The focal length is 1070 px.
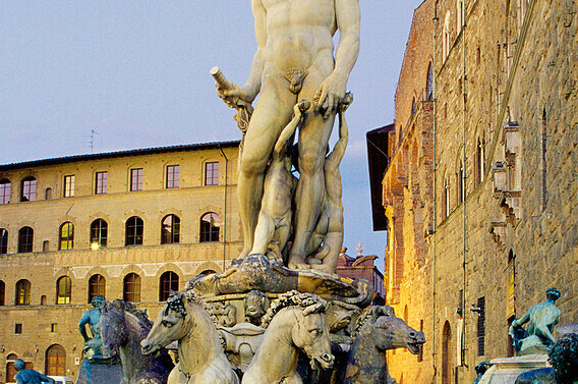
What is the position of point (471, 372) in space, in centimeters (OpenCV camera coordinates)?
(488, 480, 2886)

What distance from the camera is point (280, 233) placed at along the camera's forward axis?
25.5ft

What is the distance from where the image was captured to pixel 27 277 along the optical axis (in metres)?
56.6

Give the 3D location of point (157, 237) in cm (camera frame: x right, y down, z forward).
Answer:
(-664, 230, 5408)

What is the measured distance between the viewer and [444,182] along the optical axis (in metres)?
36.0

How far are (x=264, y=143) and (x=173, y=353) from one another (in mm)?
1705

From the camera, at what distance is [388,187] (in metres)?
54.0

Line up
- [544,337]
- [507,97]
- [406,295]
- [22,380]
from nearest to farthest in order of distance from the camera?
[544,337]
[22,380]
[507,97]
[406,295]

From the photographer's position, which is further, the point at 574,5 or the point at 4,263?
the point at 4,263

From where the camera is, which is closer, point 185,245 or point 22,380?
point 22,380

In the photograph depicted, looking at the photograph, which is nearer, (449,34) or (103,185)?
(449,34)

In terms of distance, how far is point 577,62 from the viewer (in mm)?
12608

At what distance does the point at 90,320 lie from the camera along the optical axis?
12.6m

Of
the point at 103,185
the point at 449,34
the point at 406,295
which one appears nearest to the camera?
the point at 449,34

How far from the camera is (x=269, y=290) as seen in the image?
7192 millimetres

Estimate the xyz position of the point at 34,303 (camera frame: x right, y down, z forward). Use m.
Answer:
(-13.24, 5.75, 56.00)

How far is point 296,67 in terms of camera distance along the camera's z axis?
7.87m

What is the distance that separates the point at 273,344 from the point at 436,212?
105 feet

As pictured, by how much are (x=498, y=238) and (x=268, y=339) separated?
19067 mm

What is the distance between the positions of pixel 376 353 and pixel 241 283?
125cm

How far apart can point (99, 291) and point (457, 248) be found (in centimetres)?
2688

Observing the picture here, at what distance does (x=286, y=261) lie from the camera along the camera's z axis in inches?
307

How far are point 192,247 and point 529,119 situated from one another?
118ft
